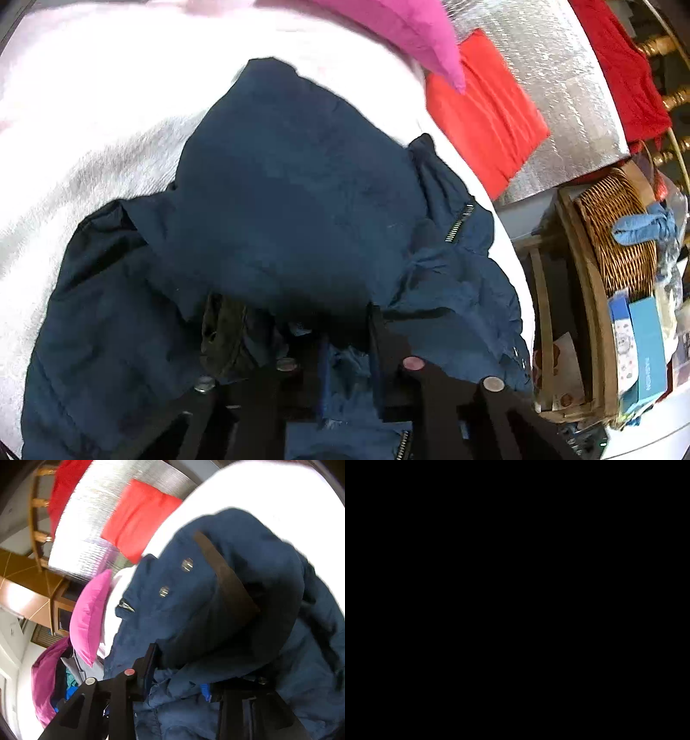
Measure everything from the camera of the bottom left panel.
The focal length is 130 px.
In camera coordinates, pixel column 121, row 573 has a depth of fifty-six centimetres.
In this image, the depth of the jacket at column 237, row 593 is roughly eight centimetres.
From the lens, pixel column 115, row 682 is about six centimetres away.
From the lens, pixel column 67, row 627 is about eighty-two centimetres away.
The camera is separated from pixel column 117, row 540 by sixty-four centimetres.
The 3D distance between the jacket at column 237, row 593 and pixel column 67, row 627 comes to one hundred seventeen centimetres.
The estimated distance from pixel column 121, row 573 to pixel column 154, row 574 is thirty-eight centimetres.
